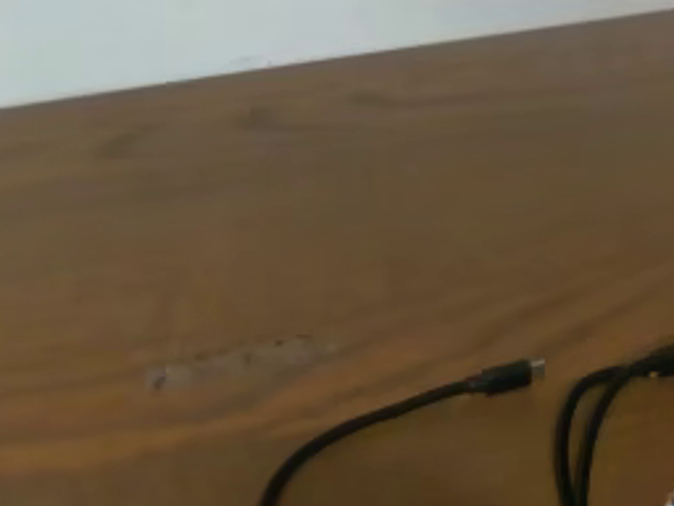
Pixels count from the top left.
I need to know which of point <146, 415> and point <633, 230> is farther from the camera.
point <633, 230>
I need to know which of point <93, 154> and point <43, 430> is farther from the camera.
point <93, 154>
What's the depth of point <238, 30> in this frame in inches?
23.4 inches
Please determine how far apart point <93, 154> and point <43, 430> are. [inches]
9.3 inches
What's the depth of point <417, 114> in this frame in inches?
21.7 inches
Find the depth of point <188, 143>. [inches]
21.0 inches
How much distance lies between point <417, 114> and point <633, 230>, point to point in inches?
6.6 inches
